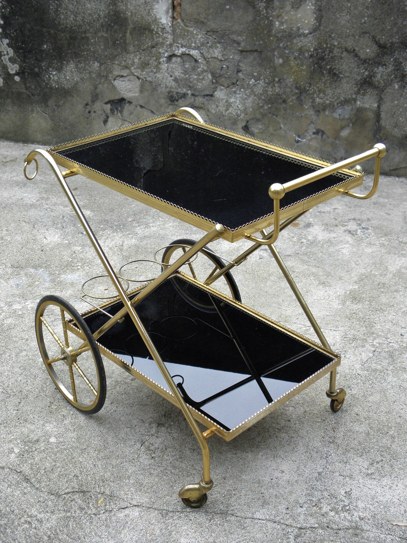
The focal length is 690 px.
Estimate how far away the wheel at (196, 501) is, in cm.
152.4
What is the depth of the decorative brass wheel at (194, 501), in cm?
152.4
